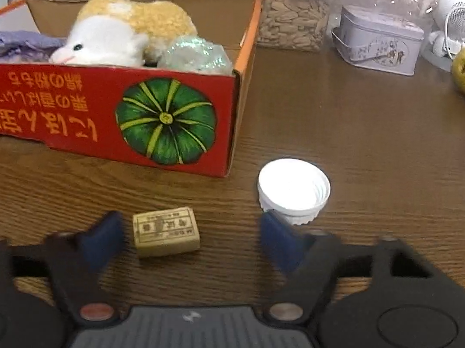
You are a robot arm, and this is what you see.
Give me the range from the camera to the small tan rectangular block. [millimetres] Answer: 149mm
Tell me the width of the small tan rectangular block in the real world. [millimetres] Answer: 32mm
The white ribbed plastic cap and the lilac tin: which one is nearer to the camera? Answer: the white ribbed plastic cap
